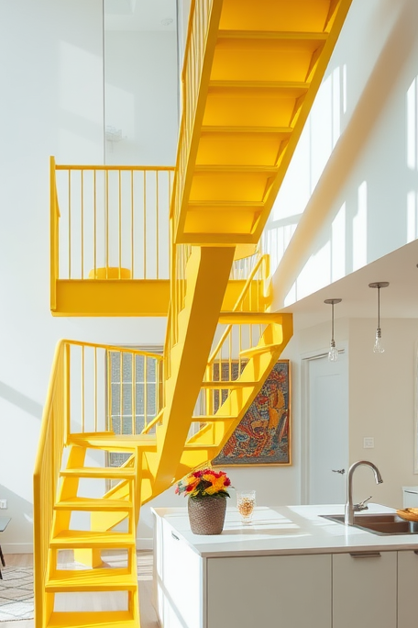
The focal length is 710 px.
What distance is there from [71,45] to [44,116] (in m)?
0.80

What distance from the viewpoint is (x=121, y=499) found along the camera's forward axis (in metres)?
4.79

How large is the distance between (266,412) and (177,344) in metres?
3.63

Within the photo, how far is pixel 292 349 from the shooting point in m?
7.98

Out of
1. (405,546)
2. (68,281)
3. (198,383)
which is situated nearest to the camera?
(405,546)

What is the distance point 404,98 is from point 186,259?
1.56 meters

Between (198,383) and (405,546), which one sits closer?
(405,546)

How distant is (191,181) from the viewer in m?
3.56

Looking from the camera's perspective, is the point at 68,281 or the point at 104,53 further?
the point at 104,53

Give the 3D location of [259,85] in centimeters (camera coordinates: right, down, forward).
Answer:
(20, -94, 327)

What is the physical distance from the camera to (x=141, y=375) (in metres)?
7.52

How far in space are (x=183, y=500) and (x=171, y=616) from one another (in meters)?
3.34

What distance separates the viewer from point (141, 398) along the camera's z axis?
7448 mm

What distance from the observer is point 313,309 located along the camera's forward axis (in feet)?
18.4

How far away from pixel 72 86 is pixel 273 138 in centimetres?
489

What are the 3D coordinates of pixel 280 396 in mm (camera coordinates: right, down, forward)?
(759, 918, 7806)

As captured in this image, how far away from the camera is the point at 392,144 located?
368 cm

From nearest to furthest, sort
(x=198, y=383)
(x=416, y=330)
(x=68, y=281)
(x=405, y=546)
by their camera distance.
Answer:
1. (x=405, y=546)
2. (x=198, y=383)
3. (x=68, y=281)
4. (x=416, y=330)

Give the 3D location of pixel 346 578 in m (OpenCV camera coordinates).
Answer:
(0.64, 1.22, 3.21)

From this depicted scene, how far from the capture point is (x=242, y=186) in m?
3.73

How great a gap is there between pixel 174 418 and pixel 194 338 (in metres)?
0.71

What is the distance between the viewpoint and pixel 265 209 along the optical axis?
3.72 metres

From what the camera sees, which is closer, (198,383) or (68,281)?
(198,383)
